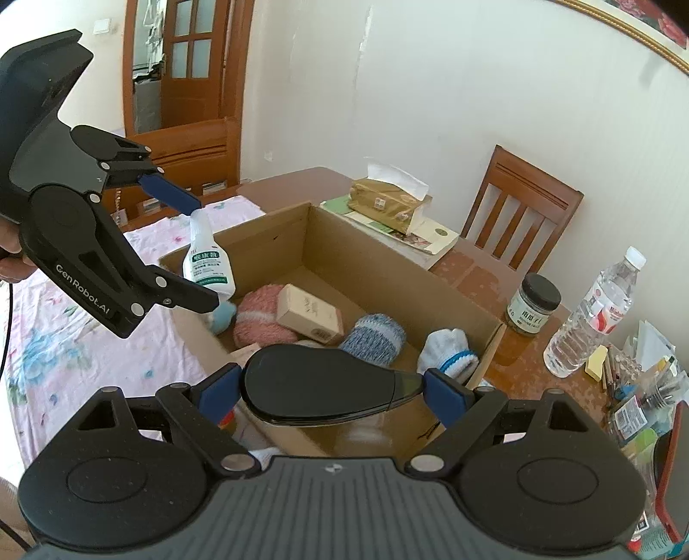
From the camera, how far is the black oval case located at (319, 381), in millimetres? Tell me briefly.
It's about 119mm away.
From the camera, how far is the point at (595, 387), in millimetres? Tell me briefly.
It's about 377mm away.
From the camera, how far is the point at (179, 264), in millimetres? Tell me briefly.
It's about 298mm away.
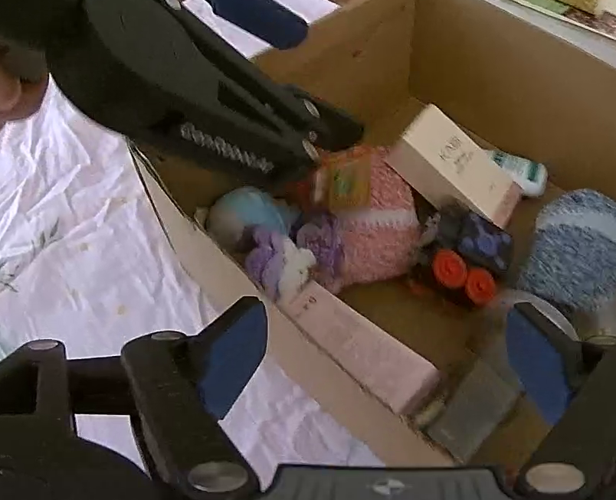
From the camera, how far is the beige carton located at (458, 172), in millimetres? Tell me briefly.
It's about 309mm away.
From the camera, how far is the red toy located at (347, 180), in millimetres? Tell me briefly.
It's about 311mm away.
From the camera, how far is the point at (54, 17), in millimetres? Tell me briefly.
It's about 110mm away.
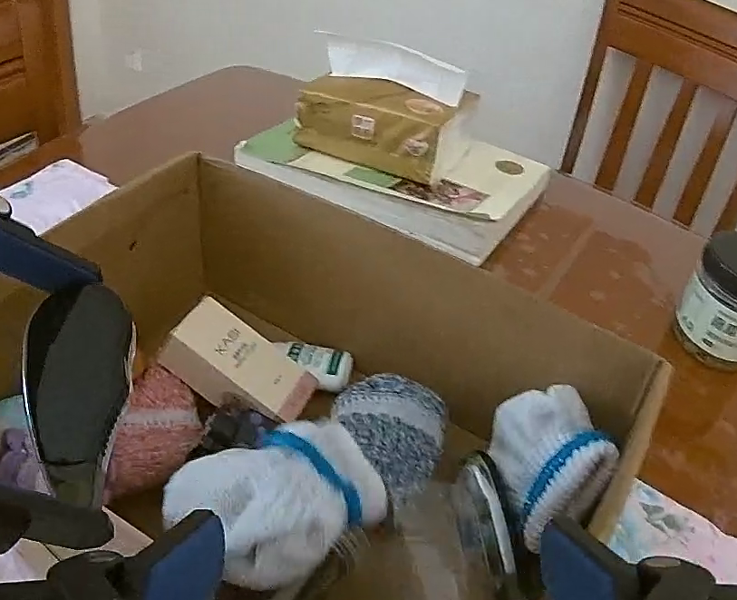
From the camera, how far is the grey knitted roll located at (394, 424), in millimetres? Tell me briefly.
It's about 321mm away.
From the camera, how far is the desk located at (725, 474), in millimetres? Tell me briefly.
It's about 365mm away.
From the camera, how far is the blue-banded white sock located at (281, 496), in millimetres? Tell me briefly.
It's about 248mm away.
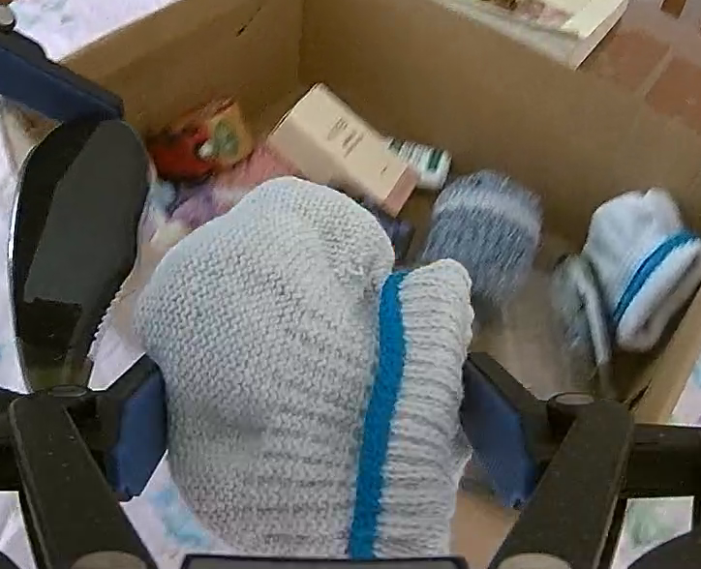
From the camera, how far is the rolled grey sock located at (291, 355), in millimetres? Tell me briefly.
It's about 111mm away.
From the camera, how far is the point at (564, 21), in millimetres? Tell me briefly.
It's about 523mm away.
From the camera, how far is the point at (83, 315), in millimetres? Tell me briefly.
It's about 163mm away.
